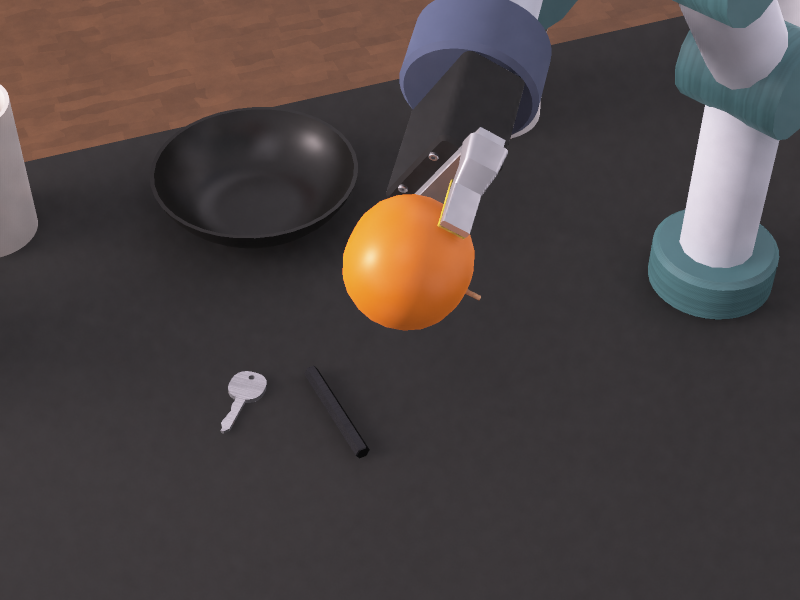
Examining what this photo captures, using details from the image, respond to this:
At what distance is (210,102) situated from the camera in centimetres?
263.1

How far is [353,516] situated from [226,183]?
324 millimetres

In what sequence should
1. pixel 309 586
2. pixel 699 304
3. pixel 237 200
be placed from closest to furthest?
pixel 309 586 → pixel 699 304 → pixel 237 200

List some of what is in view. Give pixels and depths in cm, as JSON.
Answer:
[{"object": "key", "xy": [243, 395], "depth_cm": 91.1}]

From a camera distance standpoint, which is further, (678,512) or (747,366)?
(747,366)

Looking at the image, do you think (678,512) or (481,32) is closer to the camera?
(481,32)

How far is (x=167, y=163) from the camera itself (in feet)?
3.42

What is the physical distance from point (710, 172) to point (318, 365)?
284 millimetres

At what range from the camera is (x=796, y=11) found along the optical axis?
1115mm

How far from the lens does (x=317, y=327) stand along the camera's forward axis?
961mm

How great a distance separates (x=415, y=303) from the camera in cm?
65.0

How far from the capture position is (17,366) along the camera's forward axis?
0.93m

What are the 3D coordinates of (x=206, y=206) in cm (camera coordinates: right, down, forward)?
(-14.3, -6.9, 104.5)

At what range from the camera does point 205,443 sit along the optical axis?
2.910 ft

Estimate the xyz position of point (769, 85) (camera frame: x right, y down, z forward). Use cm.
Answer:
(21.7, -12.6, 83.1)

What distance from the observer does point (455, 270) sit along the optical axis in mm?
652

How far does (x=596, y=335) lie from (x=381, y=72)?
1.81 meters

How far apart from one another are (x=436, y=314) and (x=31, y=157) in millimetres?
1988
